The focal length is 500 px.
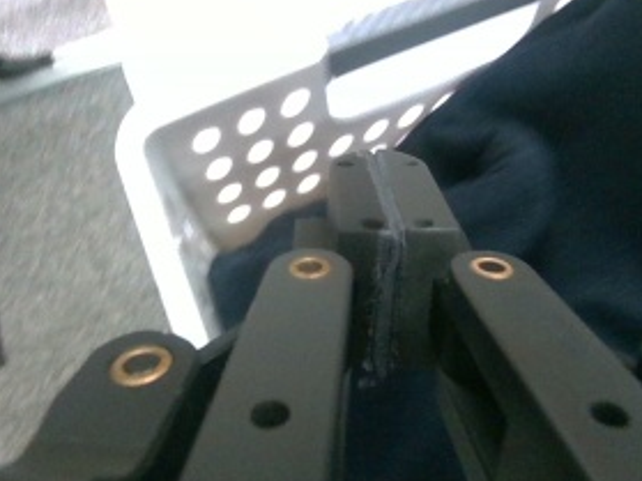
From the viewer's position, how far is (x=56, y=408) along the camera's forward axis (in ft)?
0.187

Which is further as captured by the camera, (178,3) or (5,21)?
(5,21)

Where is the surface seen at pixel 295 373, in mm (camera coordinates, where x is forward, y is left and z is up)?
(59, 3, -16)

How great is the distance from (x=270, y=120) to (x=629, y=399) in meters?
0.130

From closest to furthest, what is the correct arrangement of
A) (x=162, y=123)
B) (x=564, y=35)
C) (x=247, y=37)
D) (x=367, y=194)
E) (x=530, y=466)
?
(x=530, y=466)
(x=367, y=194)
(x=162, y=123)
(x=564, y=35)
(x=247, y=37)

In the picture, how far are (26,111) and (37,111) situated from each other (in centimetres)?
2.5

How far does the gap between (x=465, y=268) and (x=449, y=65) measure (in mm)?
119

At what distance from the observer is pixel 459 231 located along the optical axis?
0.089 meters

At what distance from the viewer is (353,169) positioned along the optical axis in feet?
0.392

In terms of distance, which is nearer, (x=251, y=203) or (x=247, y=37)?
(x=251, y=203)

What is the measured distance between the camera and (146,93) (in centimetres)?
24.7

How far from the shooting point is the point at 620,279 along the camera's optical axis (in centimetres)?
16.2

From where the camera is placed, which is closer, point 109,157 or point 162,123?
point 162,123

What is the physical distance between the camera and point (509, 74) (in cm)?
17.3

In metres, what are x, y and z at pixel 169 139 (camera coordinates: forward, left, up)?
(0.146, 0.044, 0.029)

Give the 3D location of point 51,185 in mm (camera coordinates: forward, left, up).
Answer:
(989, 524, 108)

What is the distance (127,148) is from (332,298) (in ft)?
0.300

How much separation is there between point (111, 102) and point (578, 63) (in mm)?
1060

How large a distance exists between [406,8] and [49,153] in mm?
1040

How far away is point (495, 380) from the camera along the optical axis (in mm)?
65

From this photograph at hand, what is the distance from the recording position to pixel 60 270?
0.923 meters

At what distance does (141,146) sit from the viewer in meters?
0.138

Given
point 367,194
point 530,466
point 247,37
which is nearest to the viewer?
point 530,466
